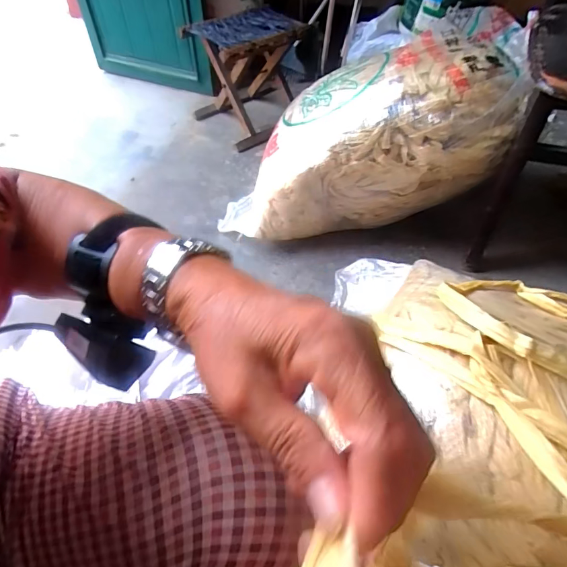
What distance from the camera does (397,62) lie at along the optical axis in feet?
2.61

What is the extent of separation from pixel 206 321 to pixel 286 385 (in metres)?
0.05

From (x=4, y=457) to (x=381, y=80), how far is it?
0.80 m

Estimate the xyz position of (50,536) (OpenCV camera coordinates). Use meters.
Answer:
(-0.140, 0.150, 0.257)

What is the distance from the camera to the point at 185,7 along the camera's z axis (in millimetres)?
1146

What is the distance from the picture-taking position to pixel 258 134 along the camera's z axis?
4.043ft

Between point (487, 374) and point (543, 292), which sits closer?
point (487, 374)

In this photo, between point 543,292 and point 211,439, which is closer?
point 211,439

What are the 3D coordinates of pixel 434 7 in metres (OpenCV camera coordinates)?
(0.467, -0.856, 1.250)

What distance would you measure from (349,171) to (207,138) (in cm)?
62.9

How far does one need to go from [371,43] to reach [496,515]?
1.35 meters

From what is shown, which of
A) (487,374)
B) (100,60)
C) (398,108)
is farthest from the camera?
(100,60)

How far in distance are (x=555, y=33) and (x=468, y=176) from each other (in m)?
0.26

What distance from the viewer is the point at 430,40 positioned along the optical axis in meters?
0.78

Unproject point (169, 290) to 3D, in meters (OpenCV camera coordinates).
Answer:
(-0.057, 0.003, 0.206)

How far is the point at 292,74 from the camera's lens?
4.956 ft

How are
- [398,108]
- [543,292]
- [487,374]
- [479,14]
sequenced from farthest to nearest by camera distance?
[479,14] → [398,108] → [543,292] → [487,374]

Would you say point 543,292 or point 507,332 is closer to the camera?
point 507,332

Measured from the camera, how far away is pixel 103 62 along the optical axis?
152.9cm

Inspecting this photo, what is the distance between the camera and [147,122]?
1367 mm

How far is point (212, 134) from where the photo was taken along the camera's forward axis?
1.27m

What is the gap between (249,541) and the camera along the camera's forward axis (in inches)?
8.82

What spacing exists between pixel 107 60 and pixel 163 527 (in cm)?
172.9
